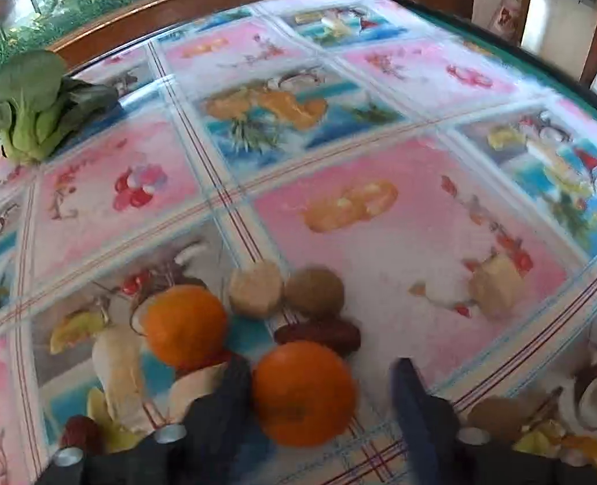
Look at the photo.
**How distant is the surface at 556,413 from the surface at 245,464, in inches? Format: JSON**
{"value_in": 5.0}

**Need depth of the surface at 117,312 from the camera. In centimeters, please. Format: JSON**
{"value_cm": 15.7}

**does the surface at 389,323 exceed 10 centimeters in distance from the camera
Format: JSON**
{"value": true}

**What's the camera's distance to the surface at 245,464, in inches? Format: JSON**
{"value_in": 4.4}

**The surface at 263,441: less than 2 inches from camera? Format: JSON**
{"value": false}

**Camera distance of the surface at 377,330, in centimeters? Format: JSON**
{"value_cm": 14.1}

